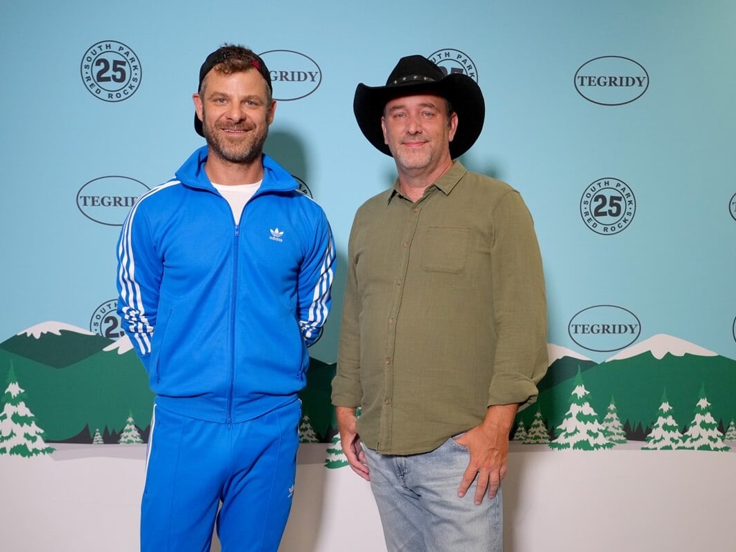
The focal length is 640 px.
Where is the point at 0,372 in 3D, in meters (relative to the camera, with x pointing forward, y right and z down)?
(2.26, -1.32, 0.35)

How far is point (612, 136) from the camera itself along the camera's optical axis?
2.40 meters

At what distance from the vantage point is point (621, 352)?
7.95ft

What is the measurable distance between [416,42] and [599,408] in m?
1.52

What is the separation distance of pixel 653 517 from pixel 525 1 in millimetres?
1996

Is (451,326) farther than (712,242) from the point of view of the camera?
No

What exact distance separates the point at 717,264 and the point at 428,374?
1515 millimetres

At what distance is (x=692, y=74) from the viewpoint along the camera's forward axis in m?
2.42

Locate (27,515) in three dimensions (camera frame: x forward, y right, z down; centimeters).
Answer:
(227, -123, 86)

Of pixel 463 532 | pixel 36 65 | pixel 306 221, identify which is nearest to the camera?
pixel 463 532

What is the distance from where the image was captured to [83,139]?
226 centimetres

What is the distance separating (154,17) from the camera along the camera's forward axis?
88.9 inches

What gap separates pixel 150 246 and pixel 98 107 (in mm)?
901

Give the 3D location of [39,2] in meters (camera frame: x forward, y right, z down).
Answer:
(2.24, -1.17, -0.98)

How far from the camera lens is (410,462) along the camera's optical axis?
1552 millimetres

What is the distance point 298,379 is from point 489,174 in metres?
1.13

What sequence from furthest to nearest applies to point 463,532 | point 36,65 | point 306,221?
point 36,65 → point 306,221 → point 463,532

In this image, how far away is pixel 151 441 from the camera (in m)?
1.65

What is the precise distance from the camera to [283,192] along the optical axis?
5.75 ft

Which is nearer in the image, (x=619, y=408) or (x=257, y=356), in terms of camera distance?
(x=257, y=356)

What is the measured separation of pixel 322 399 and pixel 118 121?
125cm

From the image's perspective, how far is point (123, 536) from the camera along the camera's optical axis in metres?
2.28

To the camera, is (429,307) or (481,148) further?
(481,148)
